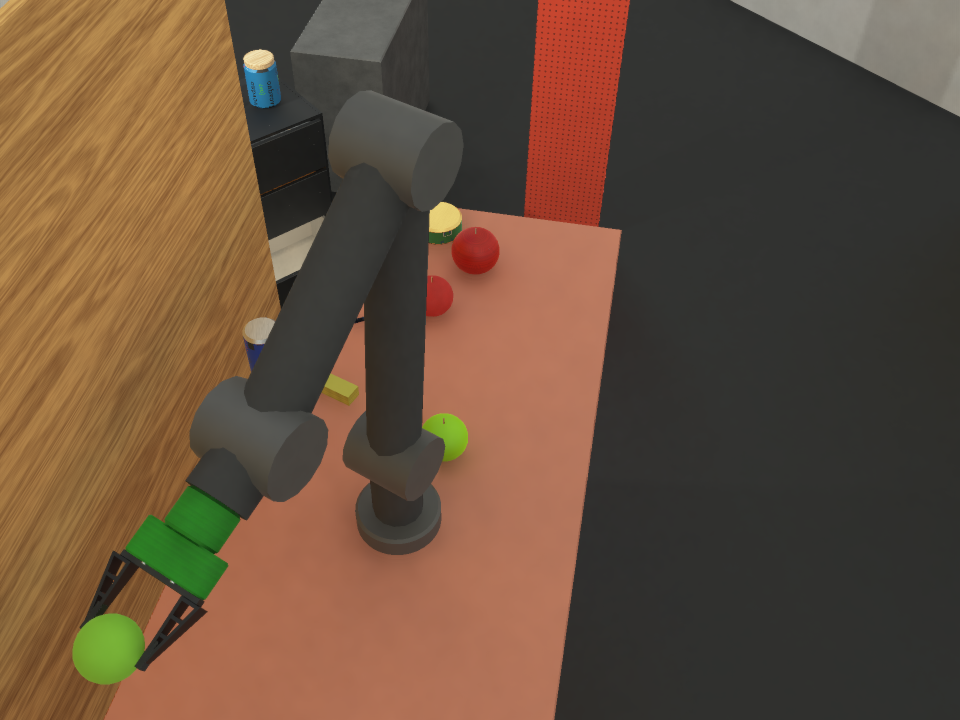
### please estimate depth for the can near (444, 223)
(in feet)
5.6 ft.

### Which one is less deep in the scene, the block near (340, 390) or the spot at (402, 95)?
The block near (340, 390).

### How far away from the viewer does the spot at (804, 173) sit? (in feet)
11.3 ft.

### What's the distance from my viewpoint to the spot at (765, 177)? (in feet)
11.2 ft.

### Which one is farther, camera-wise: the spot at (350, 218) or the spot at (705, 28)?
The spot at (705, 28).

### Range to the spot at (458, 228)? (in feet)
5.6 ft.

